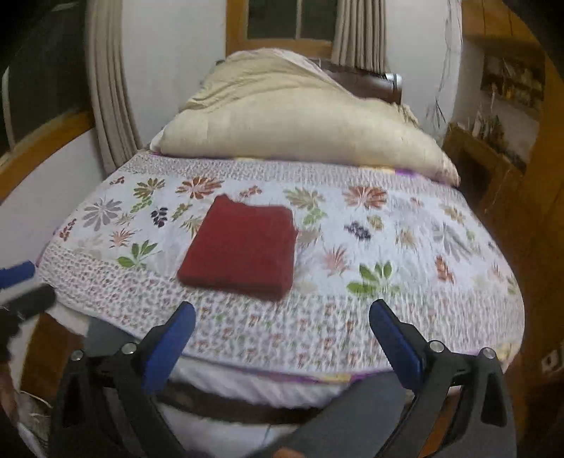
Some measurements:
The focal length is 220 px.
Tell me which of the spot at pixel <257, 294> and the spot at pixel <341, 243> sits nearer to the lens.

spot at pixel <257, 294>

What depth does the camera see the spot at pixel <353, 321> at, in cm?

40.1

I want to know how far the spot at pixel <150, 319> is from the camera. In cm, please.

38.4

which one is more distant the spot at pixel <176, 329> or the spot at pixel <359, 270>

spot at pixel <359, 270>

What's the camera depth reading for the spot at pixel <146, 102>, in cm?

131.4

